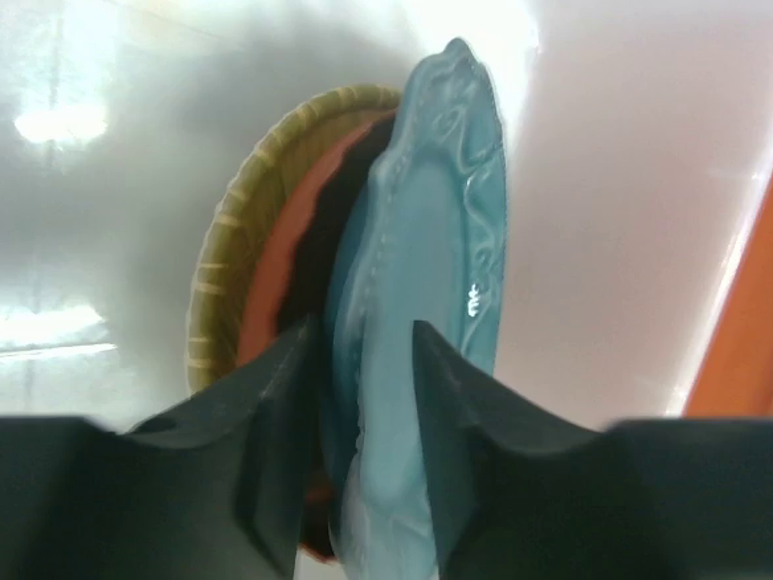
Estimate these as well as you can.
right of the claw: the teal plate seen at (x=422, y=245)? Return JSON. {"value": true}
